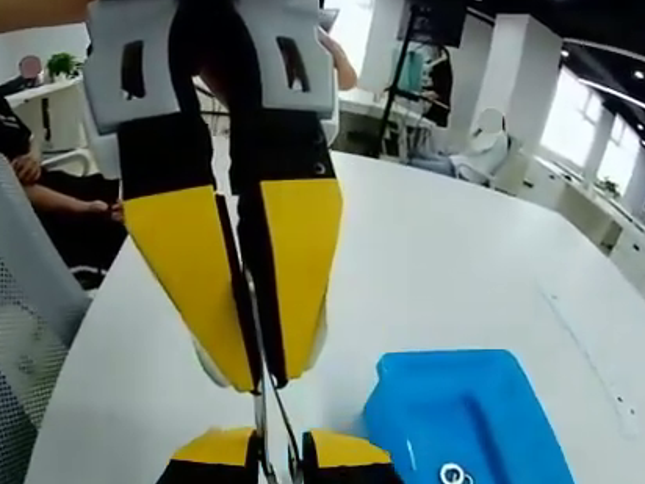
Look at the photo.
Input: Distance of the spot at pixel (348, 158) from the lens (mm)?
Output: 739 mm.
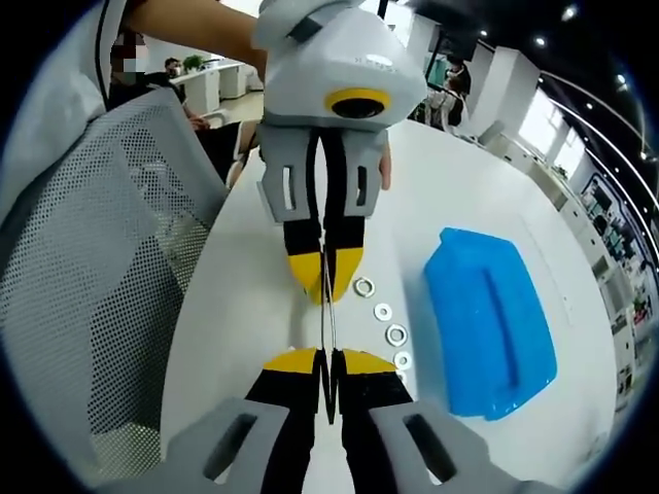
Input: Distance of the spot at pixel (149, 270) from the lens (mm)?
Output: 158 mm.
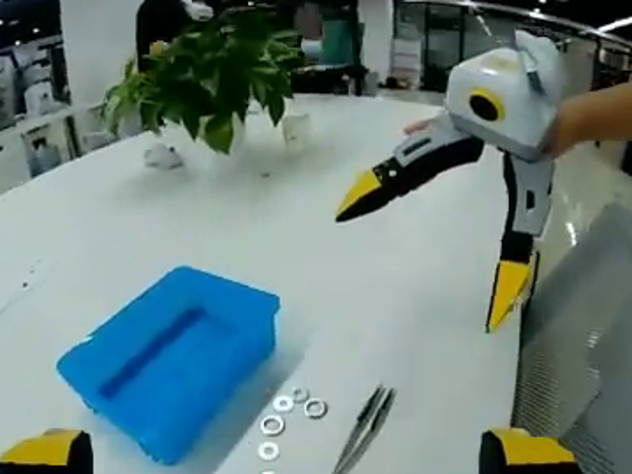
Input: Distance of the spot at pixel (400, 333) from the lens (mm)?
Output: 353 mm.
